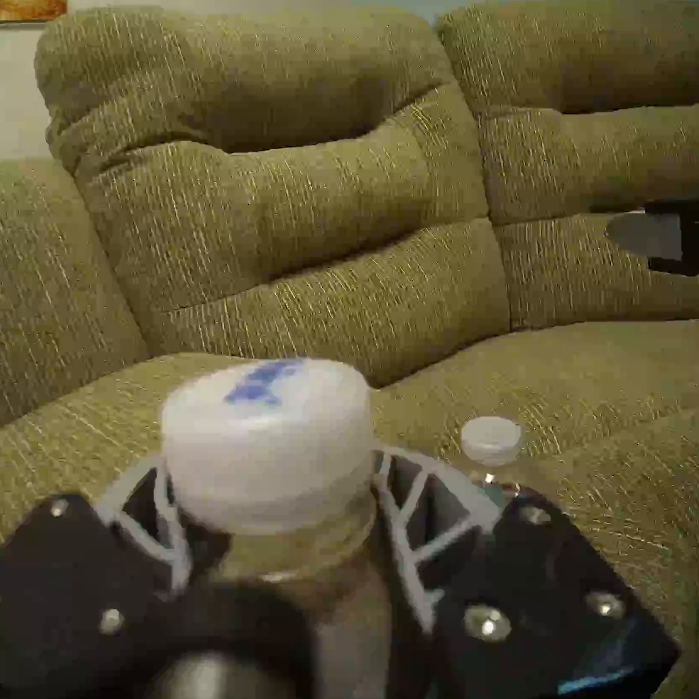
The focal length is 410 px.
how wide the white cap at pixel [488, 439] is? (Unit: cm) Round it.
3 centimeters
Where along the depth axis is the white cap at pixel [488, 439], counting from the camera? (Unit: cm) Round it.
18 centimeters
